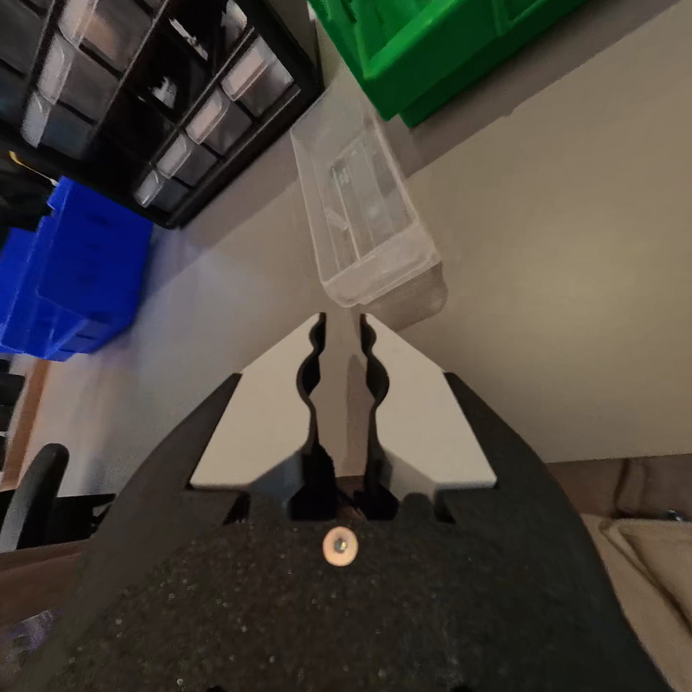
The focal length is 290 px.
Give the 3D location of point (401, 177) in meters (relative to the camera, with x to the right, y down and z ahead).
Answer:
(0.035, -0.107, 0.184)

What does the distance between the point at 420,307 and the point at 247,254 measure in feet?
0.634

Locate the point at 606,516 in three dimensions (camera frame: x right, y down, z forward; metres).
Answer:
(0.095, 0.062, 0.106)

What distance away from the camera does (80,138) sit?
28.7cm

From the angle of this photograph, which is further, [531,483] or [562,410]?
[562,410]

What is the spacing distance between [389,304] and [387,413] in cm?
10.1

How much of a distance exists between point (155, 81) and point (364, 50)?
215 mm

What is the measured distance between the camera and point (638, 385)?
0.334 ft

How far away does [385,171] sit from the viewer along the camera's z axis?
0.196 metres

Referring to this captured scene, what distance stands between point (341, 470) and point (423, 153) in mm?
199

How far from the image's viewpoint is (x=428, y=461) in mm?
68

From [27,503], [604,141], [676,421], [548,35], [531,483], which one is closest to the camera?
[531,483]

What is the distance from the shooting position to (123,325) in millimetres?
412

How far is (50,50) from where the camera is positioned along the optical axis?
0.740ft

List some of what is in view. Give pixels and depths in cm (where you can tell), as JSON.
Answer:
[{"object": "blue bin", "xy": [71, 269], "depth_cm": 36.1}, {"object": "clear drawer", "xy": [367, 217]}, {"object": "grey table", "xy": [543, 299], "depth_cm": 12.5}, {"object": "green bin", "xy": [442, 48], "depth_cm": 14.1}, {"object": "cabinet", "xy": [161, 112], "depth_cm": 27.4}]

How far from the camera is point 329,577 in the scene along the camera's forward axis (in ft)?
0.151

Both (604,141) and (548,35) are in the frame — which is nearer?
(604,141)

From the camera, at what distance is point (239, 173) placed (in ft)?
1.084
